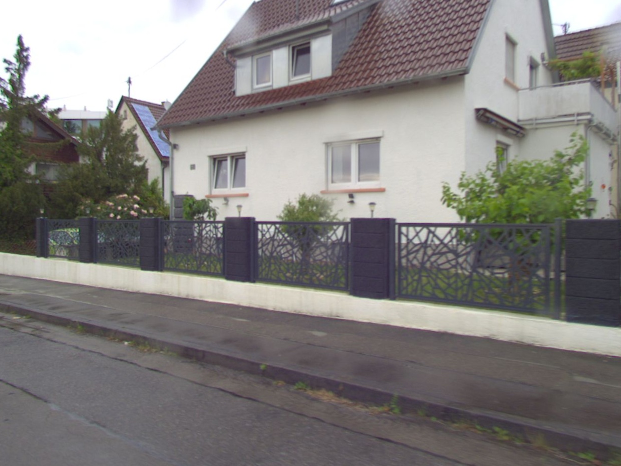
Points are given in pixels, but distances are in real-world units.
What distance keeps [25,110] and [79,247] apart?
17621mm

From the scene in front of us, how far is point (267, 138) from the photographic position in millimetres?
13763

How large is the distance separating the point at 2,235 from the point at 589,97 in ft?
85.8

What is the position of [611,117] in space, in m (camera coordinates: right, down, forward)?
(8.99, -3.36, 15.18)

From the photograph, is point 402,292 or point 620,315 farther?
point 402,292

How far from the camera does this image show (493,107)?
11728 millimetres

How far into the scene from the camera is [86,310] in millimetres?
12208

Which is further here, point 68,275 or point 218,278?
point 68,275

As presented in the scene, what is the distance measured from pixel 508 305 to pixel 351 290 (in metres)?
2.09

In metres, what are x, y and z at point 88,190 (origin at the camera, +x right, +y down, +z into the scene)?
(-12.73, -2.36, 28.23)

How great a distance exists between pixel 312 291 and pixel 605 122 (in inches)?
413

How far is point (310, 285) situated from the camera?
7816mm

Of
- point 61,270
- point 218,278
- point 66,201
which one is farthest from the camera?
point 66,201

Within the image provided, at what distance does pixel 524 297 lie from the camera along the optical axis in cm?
614

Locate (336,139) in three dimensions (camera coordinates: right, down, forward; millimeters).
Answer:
(624, -2242, 12308)

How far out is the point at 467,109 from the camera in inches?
412

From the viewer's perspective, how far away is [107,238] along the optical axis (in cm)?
1413

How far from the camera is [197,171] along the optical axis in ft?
51.3

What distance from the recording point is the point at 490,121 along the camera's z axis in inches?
438

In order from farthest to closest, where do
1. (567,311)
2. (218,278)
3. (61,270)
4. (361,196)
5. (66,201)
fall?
(66,201) → (61,270) → (361,196) → (218,278) → (567,311)

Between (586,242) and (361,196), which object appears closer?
(586,242)

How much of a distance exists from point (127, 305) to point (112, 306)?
35.4 inches

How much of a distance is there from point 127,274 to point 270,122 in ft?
18.2
